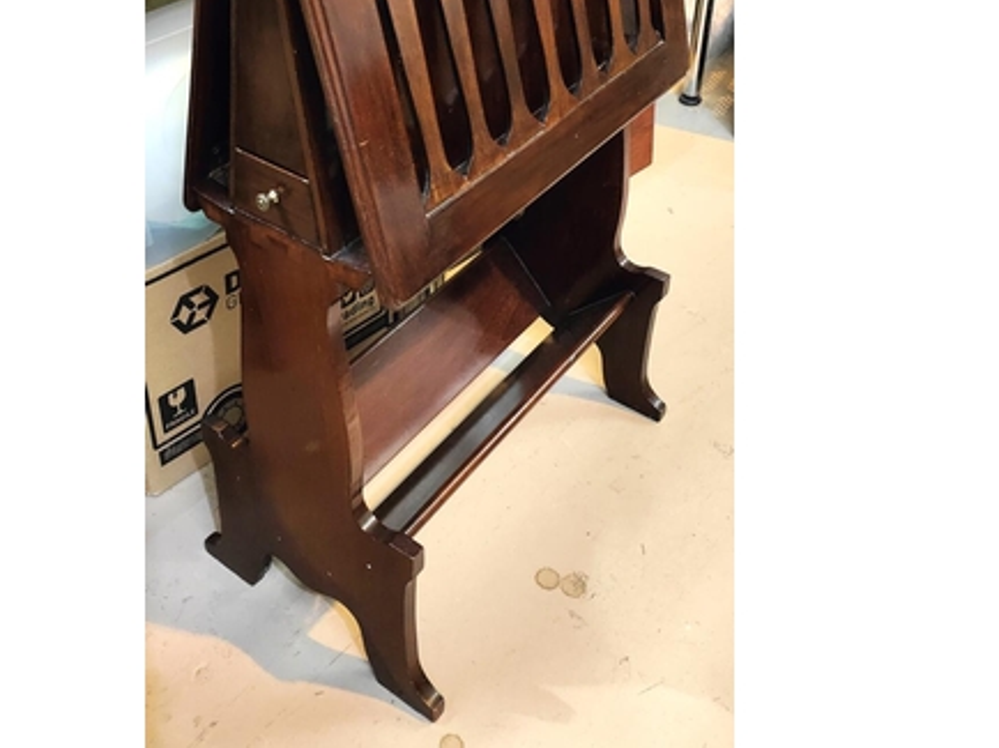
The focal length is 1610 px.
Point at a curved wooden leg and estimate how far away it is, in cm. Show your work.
Location: (311, 463)
Edges: (238, 224), (426, 716)
Apparent size = sqrt((426 - 238)^2 + (716 - 224)^2) = 527 px
Physical size ≈ 45.3 cm
Depth = focal length * physical size / apparent size = 1610 * 45.3 / 527 = 138.4 cm
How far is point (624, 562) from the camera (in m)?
1.557
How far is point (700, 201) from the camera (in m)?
2.110
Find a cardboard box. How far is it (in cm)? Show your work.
Location: (212, 353)
Edges: (146, 410), (436, 286)
Apparent size = sqrt((436 - 146)^2 + (410 - 286)^2) = 315 px
Physical size ≈ 31.0 cm
Depth = focal length * physical size / apparent size = 1610 * 31.0 / 315 = 158.4 cm
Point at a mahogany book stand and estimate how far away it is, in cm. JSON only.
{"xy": [424, 111], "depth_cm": 123.0}
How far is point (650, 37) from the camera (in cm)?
147.6
